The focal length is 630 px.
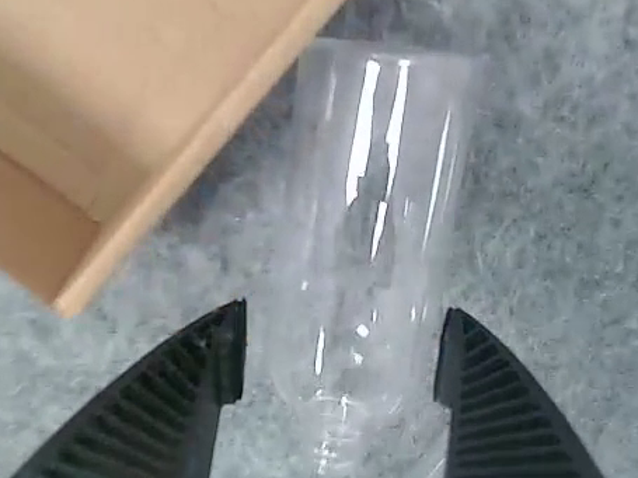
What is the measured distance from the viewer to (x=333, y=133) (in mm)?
174

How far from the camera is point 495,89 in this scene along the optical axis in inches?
6.86

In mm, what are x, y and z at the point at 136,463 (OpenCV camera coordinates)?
(-26, 32, 92)

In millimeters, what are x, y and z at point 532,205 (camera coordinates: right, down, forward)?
(62, -10, 185)

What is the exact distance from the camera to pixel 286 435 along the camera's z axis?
0.653 ft

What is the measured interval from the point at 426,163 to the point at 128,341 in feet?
0.332

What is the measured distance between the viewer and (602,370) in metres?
0.201

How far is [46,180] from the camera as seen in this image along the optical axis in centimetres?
16.9

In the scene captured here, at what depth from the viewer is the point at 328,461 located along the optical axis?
20.3cm

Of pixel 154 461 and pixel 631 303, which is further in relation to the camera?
pixel 631 303

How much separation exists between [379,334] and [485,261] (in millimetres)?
38

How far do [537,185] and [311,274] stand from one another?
0.230ft

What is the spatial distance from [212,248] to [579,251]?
0.356ft

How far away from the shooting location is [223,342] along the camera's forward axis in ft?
0.399

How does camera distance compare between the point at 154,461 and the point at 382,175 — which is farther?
the point at 382,175

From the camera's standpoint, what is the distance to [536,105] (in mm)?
177

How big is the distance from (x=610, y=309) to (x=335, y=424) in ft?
0.299

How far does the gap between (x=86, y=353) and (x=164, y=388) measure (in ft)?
0.297

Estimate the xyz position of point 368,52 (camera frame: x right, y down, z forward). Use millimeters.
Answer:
(13, -50, 168)

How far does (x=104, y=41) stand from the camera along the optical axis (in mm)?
161

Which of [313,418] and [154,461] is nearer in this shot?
[154,461]
